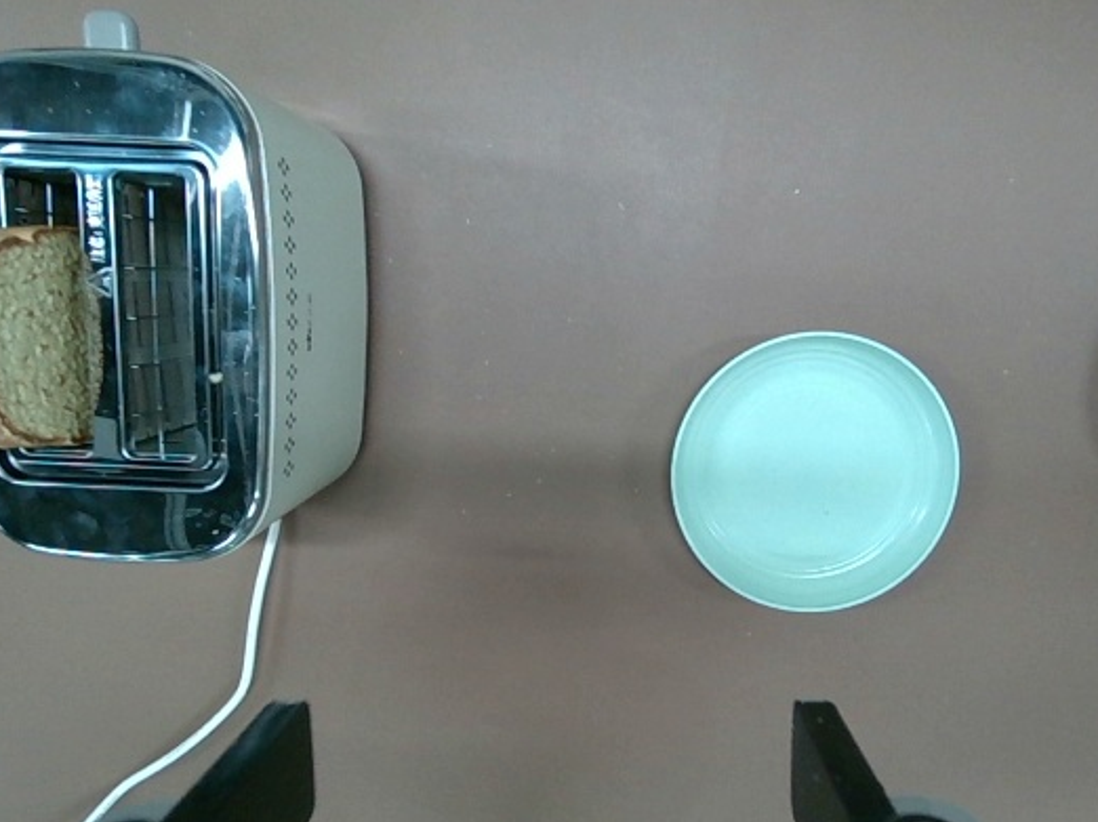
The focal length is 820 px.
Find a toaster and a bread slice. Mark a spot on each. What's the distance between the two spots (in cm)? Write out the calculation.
Toaster: pixel (213, 207), depth ≈ 38.3 cm
Bread slice: pixel (17, 305), depth ≈ 36.9 cm
Difference across the image ≈ 9.6 cm
Depth difference = 38.3 − 36.9 = 1.4 cm
Distance = √(difference across the image² + depth difference²) = √(9.6² + 1.4²) = 9.7 cm
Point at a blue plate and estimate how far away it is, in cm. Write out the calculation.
Location: (817, 448)
Opposite edges: (672, 471), (958, 471)
Span in pixels = 958 − 672 = 286 px
Real span ≈ 19.9 cm
Depth = focal length × real span / span in pixels = 820 × 19.9 / 286 = 57.1 cm
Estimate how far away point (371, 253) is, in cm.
56.4
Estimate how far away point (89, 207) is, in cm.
38.3
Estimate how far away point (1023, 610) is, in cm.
59.9
